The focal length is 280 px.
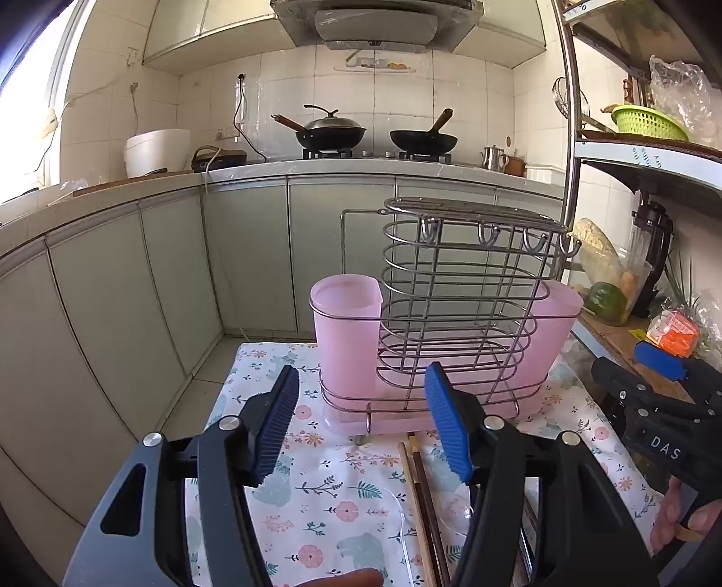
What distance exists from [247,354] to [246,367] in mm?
33

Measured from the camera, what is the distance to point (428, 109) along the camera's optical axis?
49.01 inches

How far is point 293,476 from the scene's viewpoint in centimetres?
23.1

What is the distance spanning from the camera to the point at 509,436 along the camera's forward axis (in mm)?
65

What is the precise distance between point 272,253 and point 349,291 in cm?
89.0

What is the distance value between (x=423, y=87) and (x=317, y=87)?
587 mm

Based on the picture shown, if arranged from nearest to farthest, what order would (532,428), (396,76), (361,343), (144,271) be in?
(361,343) < (532,428) < (144,271) < (396,76)

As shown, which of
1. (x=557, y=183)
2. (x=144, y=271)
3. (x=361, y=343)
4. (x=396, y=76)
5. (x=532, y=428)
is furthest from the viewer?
(x=396, y=76)

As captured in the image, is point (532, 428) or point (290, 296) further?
point (290, 296)

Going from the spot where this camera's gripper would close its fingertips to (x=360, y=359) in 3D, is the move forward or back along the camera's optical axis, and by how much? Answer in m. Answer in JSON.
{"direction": "forward", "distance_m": 0.109}

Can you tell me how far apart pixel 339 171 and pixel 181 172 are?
1.980ft

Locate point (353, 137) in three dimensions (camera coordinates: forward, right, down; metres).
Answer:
(1.089, -0.037, -0.714)

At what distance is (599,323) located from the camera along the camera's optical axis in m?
0.43

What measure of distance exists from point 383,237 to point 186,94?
1.59 meters

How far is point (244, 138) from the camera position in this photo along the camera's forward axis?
1.31 meters

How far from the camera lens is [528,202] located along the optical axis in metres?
0.93

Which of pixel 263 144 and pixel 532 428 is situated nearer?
pixel 532 428

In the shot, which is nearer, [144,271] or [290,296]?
[144,271]

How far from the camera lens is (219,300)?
1.15m

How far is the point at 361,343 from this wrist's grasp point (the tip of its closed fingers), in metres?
0.10

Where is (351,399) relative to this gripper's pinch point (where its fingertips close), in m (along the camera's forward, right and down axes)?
(0.129, -0.009, 0.064)

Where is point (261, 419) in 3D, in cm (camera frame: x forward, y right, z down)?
(7.7, -3.1, 3.8)

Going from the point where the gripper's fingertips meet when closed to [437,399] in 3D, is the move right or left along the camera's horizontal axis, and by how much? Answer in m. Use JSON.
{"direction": "right", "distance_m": 0.028}

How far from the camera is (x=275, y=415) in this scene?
0.272 feet

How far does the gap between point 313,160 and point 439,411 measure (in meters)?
0.97

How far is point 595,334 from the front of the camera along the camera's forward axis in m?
0.42

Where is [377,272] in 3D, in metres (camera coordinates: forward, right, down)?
(1.083, 0.061, -0.098)
